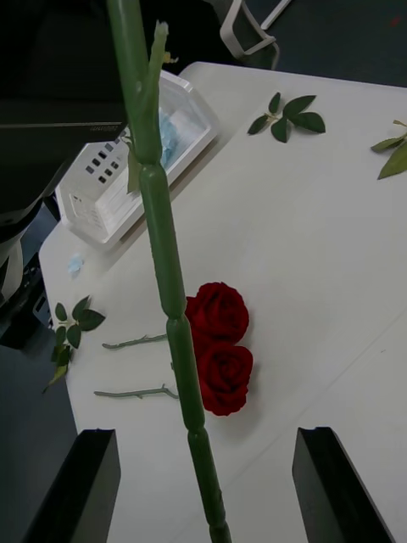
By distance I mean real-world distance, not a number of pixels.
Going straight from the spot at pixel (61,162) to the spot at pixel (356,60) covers 78 inches.
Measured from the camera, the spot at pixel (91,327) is 26 inches away.
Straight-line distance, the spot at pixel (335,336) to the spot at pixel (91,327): 19 inches.
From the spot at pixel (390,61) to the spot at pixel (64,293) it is 67 inches.
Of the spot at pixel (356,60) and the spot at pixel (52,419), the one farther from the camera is the spot at pixel (52,419).
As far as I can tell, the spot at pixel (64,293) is 31 inches from the camera.
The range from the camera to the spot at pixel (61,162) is 5 inches.
